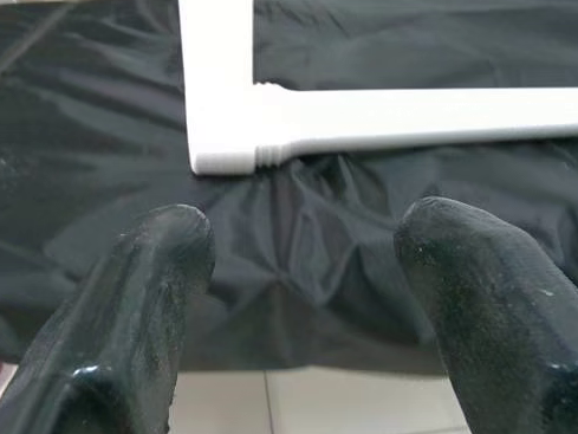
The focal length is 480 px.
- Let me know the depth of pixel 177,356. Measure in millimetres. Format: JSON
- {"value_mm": 83}
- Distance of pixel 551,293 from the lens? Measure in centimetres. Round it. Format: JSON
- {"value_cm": 7}
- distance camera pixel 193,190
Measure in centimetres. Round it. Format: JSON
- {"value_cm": 28}
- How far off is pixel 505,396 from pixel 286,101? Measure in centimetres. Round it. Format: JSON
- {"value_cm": 24}
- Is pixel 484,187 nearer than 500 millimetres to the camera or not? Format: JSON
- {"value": true}
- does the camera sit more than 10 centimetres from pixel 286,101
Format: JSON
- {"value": true}
